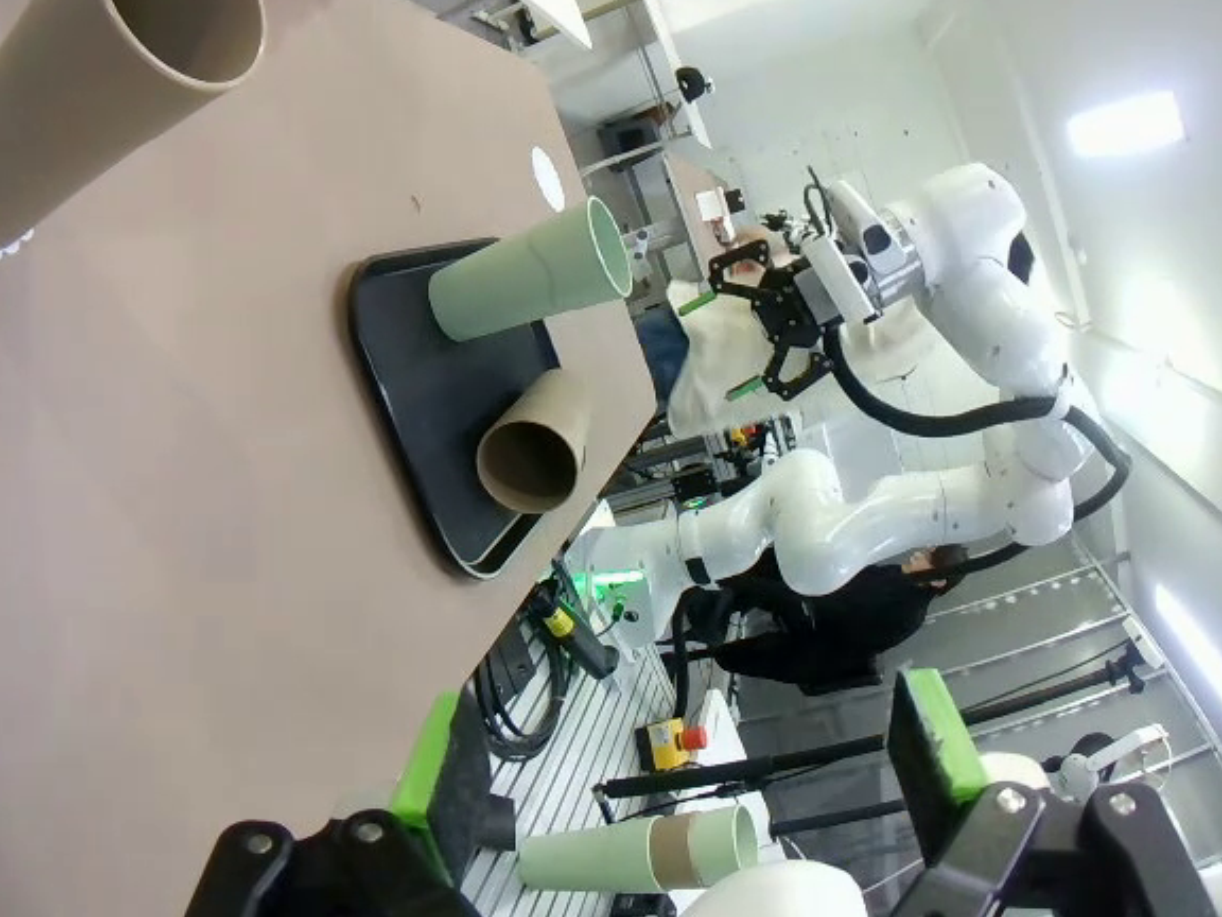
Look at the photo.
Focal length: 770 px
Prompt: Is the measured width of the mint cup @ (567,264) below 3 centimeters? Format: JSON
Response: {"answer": false}

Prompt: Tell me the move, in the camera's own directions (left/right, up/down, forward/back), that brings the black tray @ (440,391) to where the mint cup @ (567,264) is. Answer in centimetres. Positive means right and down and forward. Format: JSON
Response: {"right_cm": 10.8, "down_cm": -9.7, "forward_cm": -2.6}

